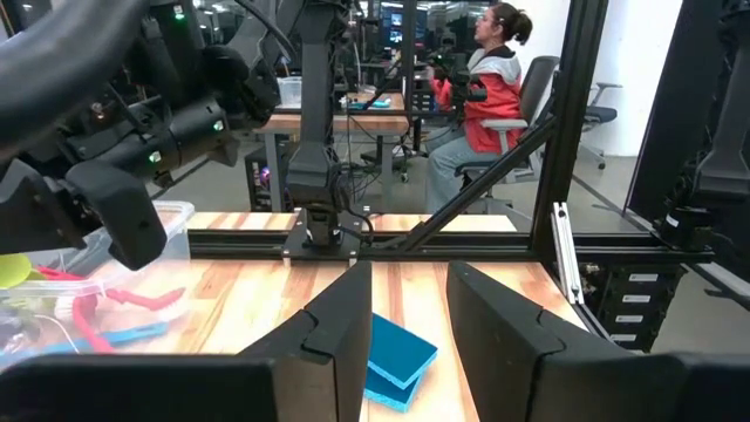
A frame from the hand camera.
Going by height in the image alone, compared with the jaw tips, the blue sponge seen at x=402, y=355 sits lower.
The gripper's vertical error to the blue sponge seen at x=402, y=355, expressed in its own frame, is 22.2 centimeters down.
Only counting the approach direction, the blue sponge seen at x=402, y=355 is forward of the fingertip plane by 23.0 centimeters.
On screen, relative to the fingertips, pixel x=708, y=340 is lower.
